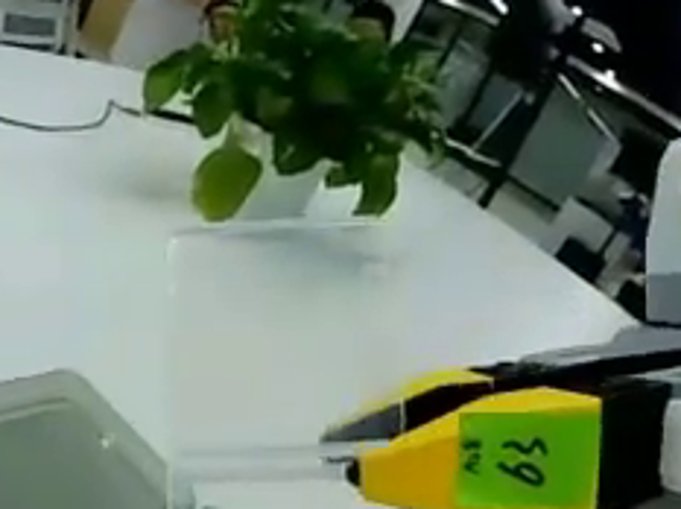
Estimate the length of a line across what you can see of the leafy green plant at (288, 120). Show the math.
Real size ≈ 28.2 cm
Endpoints: (197, 209), (376, 36)
Apparent size = sqrt((376 - 197)^2 + (209 - 36)^2) = 249 px
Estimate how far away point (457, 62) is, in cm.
523.0
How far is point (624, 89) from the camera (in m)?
5.190
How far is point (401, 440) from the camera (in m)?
0.118
